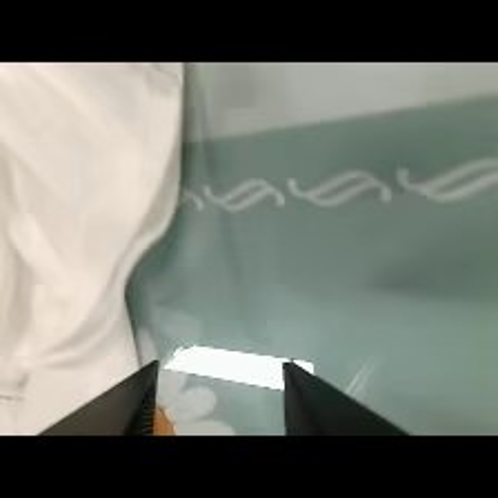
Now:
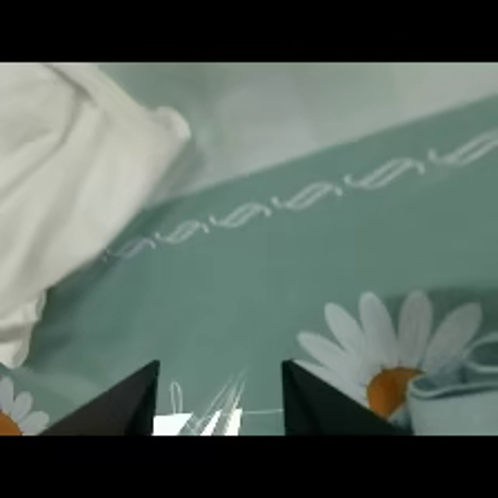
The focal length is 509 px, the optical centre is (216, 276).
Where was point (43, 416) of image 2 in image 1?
[200, 426]
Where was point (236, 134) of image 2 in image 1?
out of view
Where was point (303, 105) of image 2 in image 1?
out of view
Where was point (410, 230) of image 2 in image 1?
out of view
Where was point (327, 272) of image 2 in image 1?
out of view
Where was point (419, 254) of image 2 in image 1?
out of view
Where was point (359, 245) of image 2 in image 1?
out of view
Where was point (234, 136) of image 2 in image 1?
out of view
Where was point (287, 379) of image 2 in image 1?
on the gripper
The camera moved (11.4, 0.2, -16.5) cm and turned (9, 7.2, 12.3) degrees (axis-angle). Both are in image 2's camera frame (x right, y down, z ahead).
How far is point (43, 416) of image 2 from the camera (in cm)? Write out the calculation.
Match in image 1: (200, 426)
Lens distortion: small
Without the rotation = (200, 426) rotated by (-9, -7.2, -12.3) degrees = (177, 526)
Disparity in x = 177 − 43 = 134 px
Pixels from centre = 177 − 216 = -39 px
Depth = (focal length × move right − pixels from centre × move ahead) / disparity = (509 × 11.4 − (-39) × (-16.5)) / 134 = (5802.6 − 643.5) / 134 = 5159.1 / 134 = 38.5 cm
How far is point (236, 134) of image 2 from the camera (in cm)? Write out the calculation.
Match in image 1: out of view, so can't triangulate
Estimated depth ≈ 24.7 cm
